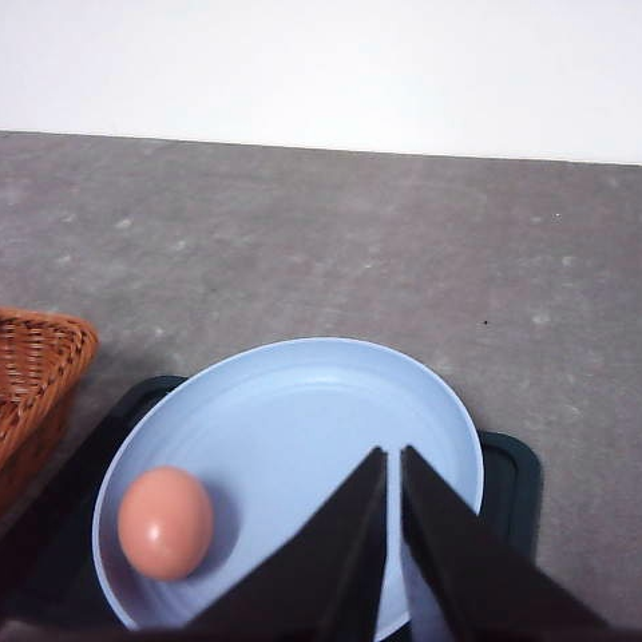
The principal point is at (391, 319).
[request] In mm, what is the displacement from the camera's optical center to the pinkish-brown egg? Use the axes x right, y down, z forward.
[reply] (-107, 90, 285)
